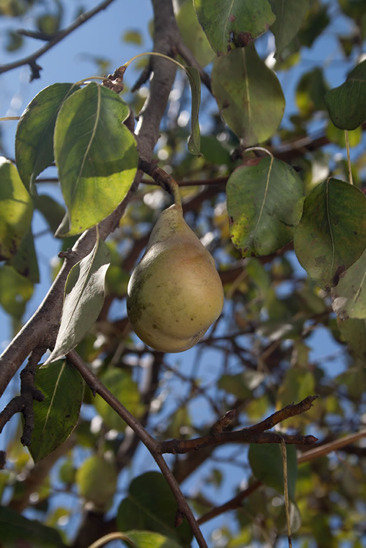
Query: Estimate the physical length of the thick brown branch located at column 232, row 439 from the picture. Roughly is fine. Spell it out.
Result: nine centimetres
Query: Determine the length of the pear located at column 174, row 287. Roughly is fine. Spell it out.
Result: nine centimetres
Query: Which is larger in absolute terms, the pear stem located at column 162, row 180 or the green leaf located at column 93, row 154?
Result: the green leaf
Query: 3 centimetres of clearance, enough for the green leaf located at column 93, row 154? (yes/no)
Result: no
